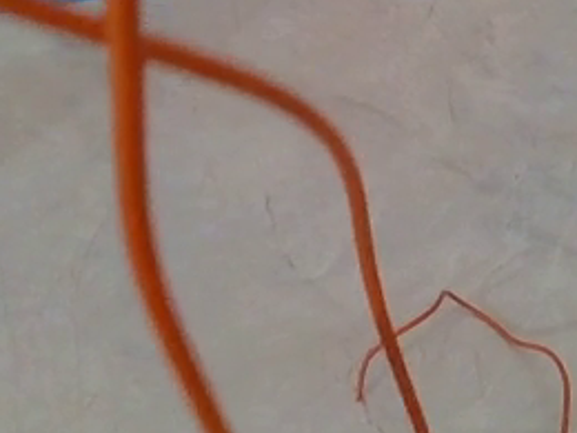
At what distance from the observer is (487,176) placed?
0.374 meters

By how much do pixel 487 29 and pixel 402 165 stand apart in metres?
0.129

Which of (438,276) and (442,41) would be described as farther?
(442,41)

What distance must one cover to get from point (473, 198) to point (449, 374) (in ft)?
0.308

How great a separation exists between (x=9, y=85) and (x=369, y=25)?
0.201 m

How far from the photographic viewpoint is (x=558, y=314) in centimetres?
31.1

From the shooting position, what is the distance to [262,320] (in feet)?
1.054

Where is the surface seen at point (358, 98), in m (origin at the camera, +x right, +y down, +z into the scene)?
(0.035, -0.058, 0.431)

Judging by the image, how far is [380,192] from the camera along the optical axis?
0.373 metres

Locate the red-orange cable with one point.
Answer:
[169,318]

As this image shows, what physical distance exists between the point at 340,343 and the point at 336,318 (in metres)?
0.012

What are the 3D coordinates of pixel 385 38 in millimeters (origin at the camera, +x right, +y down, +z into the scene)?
(53, -97, 474)

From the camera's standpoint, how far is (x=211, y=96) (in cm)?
44.3

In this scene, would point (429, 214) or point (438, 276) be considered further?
point (429, 214)

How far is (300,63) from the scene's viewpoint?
46.1cm

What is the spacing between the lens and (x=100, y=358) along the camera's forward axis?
0.315m

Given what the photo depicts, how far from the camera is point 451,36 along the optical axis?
469mm

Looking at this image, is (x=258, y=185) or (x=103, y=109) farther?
(x=103, y=109)
